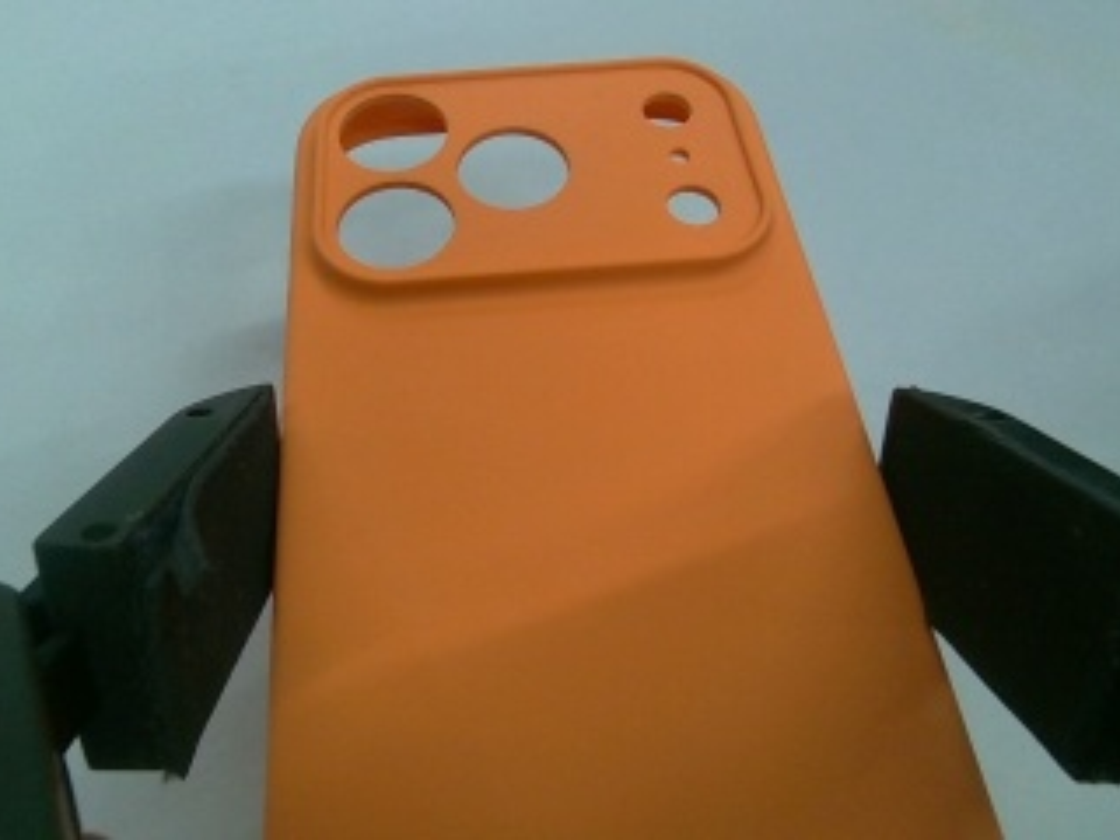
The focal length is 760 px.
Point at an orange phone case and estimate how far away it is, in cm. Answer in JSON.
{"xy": [607, 642], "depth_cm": 7.5}
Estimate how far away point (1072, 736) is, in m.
0.07
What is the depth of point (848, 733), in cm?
7.2
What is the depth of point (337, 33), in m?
0.20
